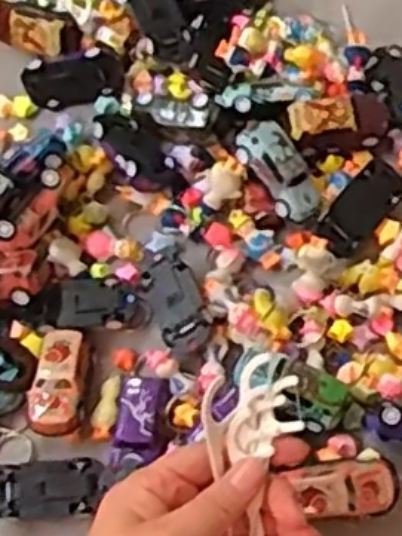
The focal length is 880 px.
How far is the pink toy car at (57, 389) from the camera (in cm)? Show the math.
Opposite edges: (67, 329), (48, 436)
True span ~ 6.0 cm
Span in pixels = sqrt((67 - 48)**2 + (436 - 329)**2) = 109 px
Distance from the camera = focal length * true span / span in pixels = 880 * 6.0 / 109 = 48.4 cm
